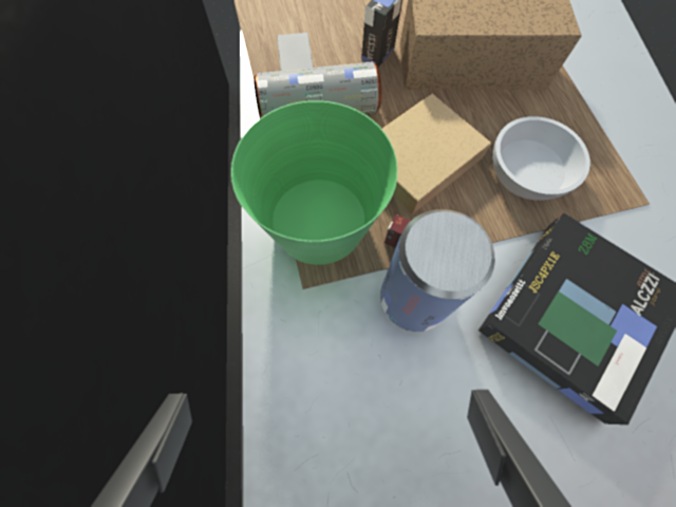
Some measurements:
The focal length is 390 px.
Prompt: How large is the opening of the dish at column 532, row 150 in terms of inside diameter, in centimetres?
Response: 8.7 cm

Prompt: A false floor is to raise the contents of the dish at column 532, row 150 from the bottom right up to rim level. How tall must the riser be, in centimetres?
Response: 2.5 cm

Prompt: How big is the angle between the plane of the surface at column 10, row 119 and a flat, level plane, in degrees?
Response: 90 degrees

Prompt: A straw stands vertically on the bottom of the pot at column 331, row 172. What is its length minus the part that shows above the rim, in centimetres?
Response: 9.4 cm

